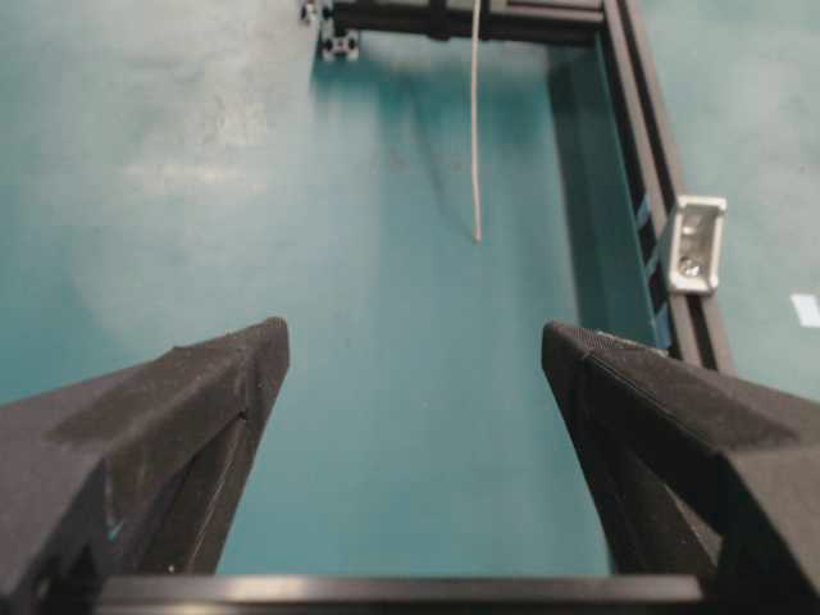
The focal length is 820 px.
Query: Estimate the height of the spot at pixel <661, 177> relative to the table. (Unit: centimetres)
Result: 2.9
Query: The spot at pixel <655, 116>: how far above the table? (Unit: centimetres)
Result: 3.2
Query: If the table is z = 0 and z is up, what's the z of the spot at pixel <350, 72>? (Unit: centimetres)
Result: 0.0
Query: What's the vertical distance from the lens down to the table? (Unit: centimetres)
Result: 28.2
